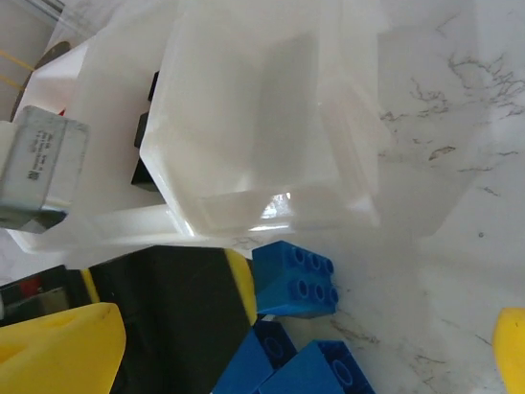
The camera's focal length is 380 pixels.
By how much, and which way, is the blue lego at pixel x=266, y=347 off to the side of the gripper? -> The TCP must translate sideways to align with the blue lego at pixel x=266, y=347, by 2.2 centimeters left.
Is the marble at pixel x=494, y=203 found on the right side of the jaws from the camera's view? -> Yes
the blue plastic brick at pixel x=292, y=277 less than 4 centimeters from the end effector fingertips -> No
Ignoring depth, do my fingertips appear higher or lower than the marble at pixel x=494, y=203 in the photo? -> The fingertips are lower in the photo.
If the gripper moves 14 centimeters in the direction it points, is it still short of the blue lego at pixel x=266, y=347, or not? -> No
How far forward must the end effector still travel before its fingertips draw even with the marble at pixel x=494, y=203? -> In the gripper's forward direction, the gap from the tips to the marble at pixel x=494, y=203 measures 9.4 centimeters.
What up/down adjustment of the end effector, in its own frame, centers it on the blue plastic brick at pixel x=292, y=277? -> The up/down move of the end effector in its own frame that lines it up with the blue plastic brick at pixel x=292, y=277 is 4.8 centimeters down.
